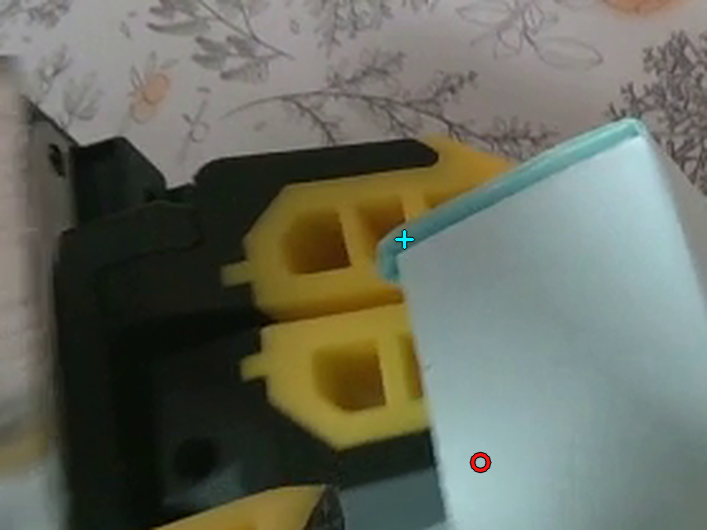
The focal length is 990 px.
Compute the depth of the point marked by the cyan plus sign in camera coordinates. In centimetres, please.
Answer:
14
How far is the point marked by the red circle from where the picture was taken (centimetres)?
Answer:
12
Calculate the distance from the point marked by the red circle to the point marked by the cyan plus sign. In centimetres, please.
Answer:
3
